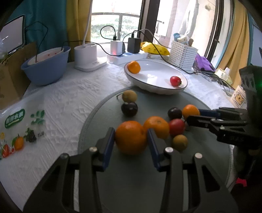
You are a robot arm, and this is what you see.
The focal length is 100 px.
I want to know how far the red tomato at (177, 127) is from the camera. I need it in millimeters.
135 millimeters
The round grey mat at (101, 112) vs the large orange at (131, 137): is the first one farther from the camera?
Yes
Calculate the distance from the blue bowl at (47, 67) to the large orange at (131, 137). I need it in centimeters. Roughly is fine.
24 centimeters
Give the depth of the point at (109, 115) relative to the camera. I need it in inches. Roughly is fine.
7 inches
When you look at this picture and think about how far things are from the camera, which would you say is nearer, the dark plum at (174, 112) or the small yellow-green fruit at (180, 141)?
The small yellow-green fruit
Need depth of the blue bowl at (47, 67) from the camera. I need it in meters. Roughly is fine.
0.16 meters
